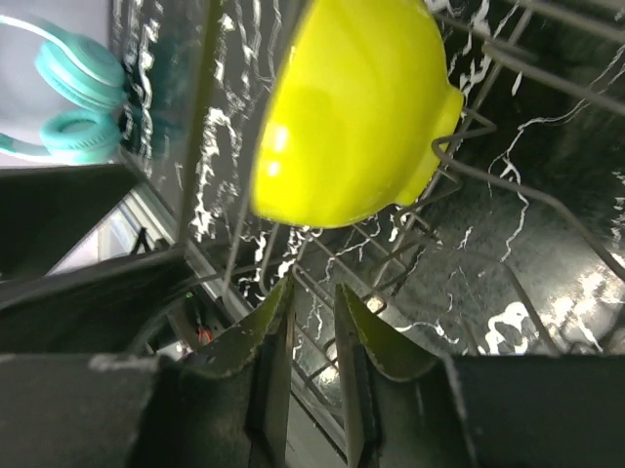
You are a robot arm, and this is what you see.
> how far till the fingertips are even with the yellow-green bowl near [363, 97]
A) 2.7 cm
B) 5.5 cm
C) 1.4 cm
A
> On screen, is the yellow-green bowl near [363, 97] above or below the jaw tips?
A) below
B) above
B
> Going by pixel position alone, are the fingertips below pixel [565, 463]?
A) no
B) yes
A
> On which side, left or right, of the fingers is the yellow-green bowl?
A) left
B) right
B
